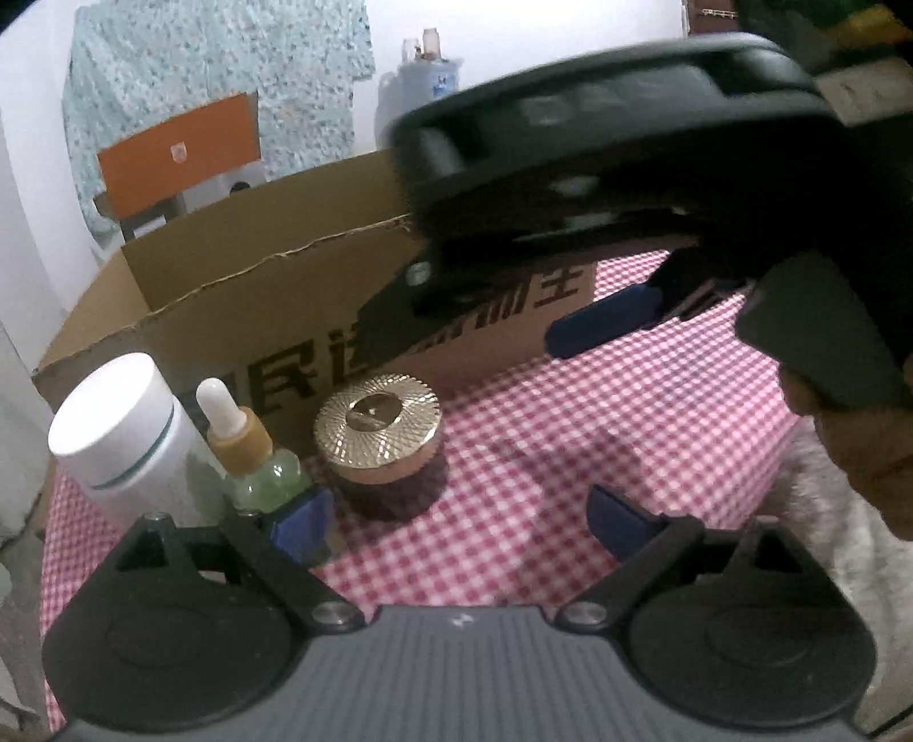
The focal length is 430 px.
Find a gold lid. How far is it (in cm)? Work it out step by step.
Position in the image: (375, 431)
Edges: (320, 450), (440, 410)
Size in pixels = √((440 − 320)² + (450 − 410)²) = 126 px
Actual size ≈ 5.4 cm
Depth = focal length × actual size ÷ size in pixels = 430 × 5.4 ÷ 126 = 18.4 cm
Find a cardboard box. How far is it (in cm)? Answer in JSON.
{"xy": [249, 289], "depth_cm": 15.2}
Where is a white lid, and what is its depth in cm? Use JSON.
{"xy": [112, 418], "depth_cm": 9.8}
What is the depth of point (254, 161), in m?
0.956
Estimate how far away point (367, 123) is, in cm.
160.4
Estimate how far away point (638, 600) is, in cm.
6.4
